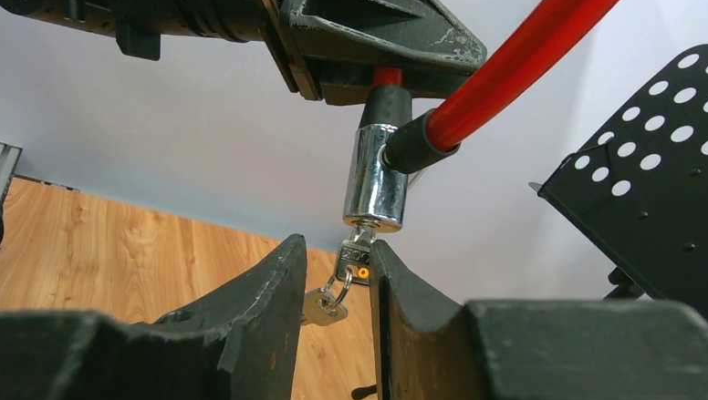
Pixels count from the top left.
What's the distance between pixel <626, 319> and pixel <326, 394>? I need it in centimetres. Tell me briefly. 64.1 cm
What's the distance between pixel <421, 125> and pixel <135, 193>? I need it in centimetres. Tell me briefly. 73.9 cm
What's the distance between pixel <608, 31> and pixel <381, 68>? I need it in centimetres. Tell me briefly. 78.5 cm
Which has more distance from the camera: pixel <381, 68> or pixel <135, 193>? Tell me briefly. pixel <135, 193>
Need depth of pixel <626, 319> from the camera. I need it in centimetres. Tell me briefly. 3.4 cm, roughly.
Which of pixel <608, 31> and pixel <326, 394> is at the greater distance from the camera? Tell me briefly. pixel <608, 31>
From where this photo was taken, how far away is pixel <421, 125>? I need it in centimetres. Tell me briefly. Close to 12.7 cm.
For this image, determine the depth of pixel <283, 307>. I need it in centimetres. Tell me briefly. 10.6 cm, roughly.
